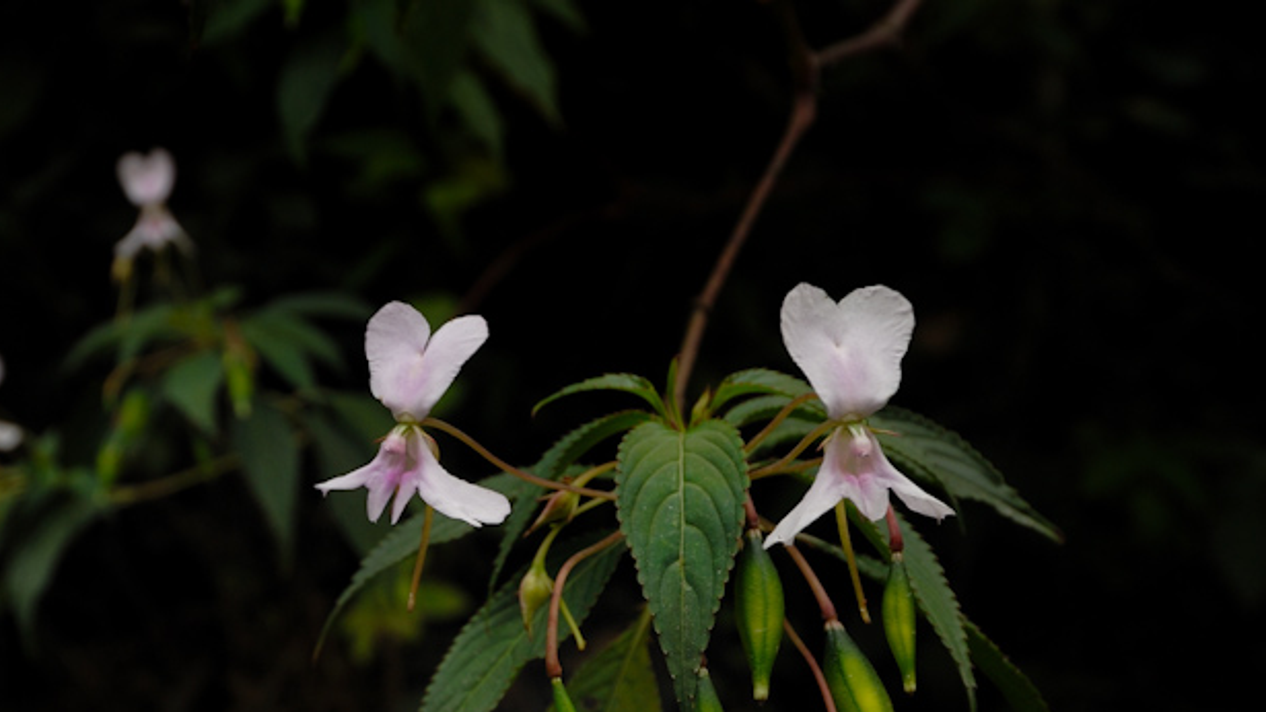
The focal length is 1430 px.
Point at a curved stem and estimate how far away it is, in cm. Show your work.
Pixel: (511, 468)
Edges: (420, 420), (614, 496)
Span in pixels = sqrt((614 - 420)^2 + (496 - 420)^2) = 208 px
Physical span ≈ 2.3 cm
Depth = focal length * physical span / span in pixels = 1430 * 2.3 / 208 = 15.8 cm
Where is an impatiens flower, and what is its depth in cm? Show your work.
Pixel: (851, 396)
Edges: (847, 297), (861, 513)
Span in pixels = sqrt((861 - 847)^2 + (513 - 297)^2) = 216 px
Physical span ≈ 2.2 cm
Depth = focal length * physical span / span in pixels = 1430 * 2.2 / 216 = 14.6 cm
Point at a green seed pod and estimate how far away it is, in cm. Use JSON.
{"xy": [865, 706], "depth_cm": 15.4}
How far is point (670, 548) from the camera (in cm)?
14.5
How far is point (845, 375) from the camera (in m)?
0.148
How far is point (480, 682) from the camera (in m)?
0.163
